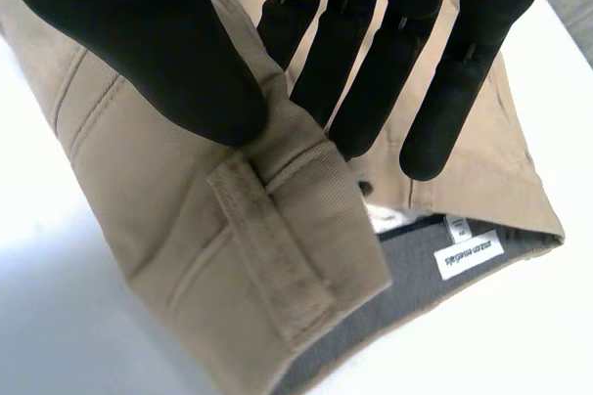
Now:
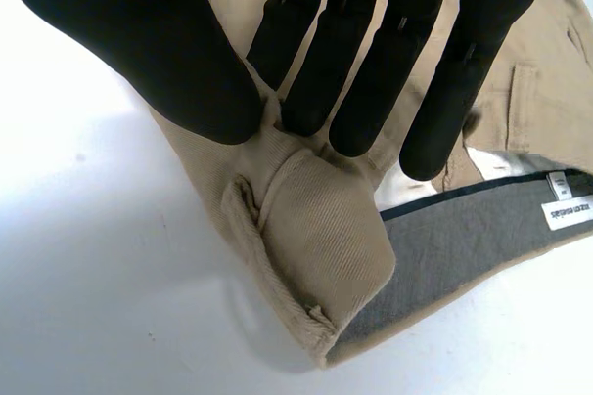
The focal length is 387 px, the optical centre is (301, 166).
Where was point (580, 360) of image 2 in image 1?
[510, 371]
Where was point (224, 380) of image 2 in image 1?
out of view
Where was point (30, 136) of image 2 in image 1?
out of view
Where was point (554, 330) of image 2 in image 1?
[487, 347]
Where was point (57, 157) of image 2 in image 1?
[16, 228]
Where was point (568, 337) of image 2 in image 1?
[499, 352]
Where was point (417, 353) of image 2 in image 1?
[358, 381]
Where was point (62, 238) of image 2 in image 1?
[22, 304]
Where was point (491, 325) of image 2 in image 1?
[428, 347]
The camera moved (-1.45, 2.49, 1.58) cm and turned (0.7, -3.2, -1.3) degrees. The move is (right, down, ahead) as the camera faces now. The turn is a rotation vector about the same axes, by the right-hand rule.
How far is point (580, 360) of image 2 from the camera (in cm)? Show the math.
Same point in image 1: (510, 371)
Lens distortion: small
With the camera's turn undone = (510, 371) rotated by (-0.7, 3.2, 1.3) degrees = (535, 389)
Disparity in x = 535 − 580 = -45 px
Pixels from centre = 535 − 301 = 234 px
Depth = (focal length × move right − pixels from centre × move ahead) / disparity = (387 × (-1.45) − 234 × 1.58) / (-45) = (-561.15 − 369.72) / (-45) = -930.87 / (-45) = 20.7 cm
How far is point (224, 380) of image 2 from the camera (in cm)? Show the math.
Same point in image 1: out of view, so can't triangulate
Depth by eye ≈ 12.5 cm
